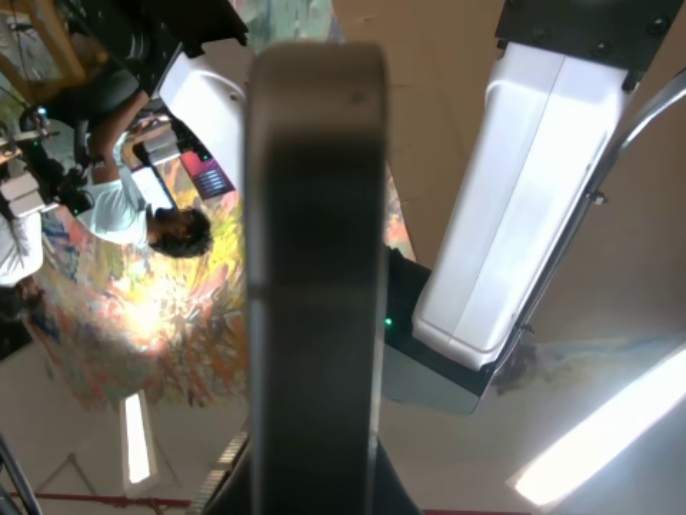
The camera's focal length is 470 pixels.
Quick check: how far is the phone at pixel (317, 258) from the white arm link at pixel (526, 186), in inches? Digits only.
7.8
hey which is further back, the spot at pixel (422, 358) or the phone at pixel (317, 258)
spot at pixel (422, 358)
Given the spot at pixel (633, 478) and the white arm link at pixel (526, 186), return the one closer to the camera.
white arm link at pixel (526, 186)
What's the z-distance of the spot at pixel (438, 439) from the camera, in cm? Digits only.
209.7
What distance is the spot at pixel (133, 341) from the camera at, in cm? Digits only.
286.1
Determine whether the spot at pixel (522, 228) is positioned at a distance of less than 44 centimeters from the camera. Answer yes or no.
Yes
